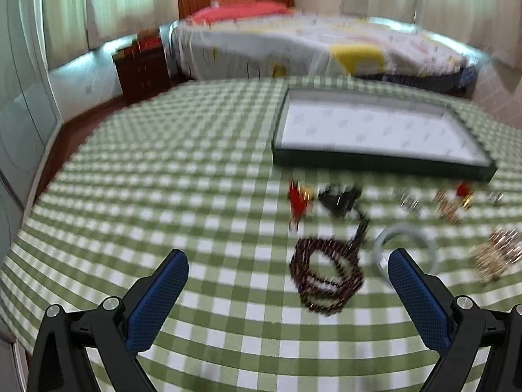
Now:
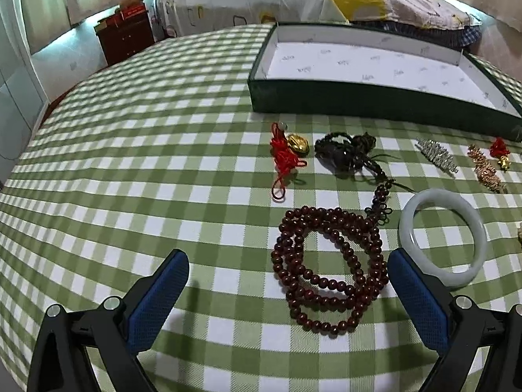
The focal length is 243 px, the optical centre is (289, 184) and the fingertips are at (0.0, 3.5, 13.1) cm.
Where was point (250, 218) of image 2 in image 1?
[274, 243]
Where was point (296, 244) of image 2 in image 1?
[305, 258]
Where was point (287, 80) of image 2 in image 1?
[300, 150]
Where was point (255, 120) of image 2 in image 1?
[275, 172]
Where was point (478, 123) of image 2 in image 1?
[448, 171]
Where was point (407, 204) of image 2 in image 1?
[379, 236]
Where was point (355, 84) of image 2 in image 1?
[351, 148]
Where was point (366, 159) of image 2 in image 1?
[353, 204]
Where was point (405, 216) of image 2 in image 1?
[377, 244]
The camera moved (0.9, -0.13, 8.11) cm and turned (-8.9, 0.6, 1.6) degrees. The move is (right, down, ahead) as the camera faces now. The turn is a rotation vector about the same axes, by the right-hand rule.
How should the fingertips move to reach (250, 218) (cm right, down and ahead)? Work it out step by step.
In image 1: (274, 243)
Lens distortion: small
With the camera's turn undone = (274, 243) rotated by (8.9, -0.6, -1.6) degrees = (273, 205)
Shift in x = 273 - 250 = 23 px
Pixels from centre = 273 - 289 = -16 px
Depth = (focal length * move right - pixels from centre * move ahead) / shift = (243 * 0.9 - (-16) * 8.11) / 23 = (218.7 - (-129.76)) / 23 = 348.46 / 23 = 15.2 cm
Right of the camera = (x - centre x) * depth / focal length = (250 - 289) * 15.2 / 243 = -2.4 cm
Down from the camera = (y - centre y) * depth / focal length = (218 - 184) * 15.2 / 243 = 2.1 cm
Offset = (right, down, depth) - fingertips = (-2.4, 2.1, 15.2) - (0.0, 3.5, 13.1) = (-2.4, -1.4, 2.1) cm
Would the fingertips close on that exact spot? no
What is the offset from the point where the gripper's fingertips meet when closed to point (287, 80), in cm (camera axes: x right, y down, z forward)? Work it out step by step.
In image 1: (300, 150)
Lens distortion: too large to triangulate
Depth: about 18.4 cm
Right of the camera: about -0.1 cm
Down from the camera: about -8.4 cm
Offset = (right, down, depth) - fingertips = (-0.1, -8.4, 18.4) - (0.0, 3.5, 13.1) = (-0.1, -11.9, 5.3) cm
Would the fingertips close on that exact spot? no
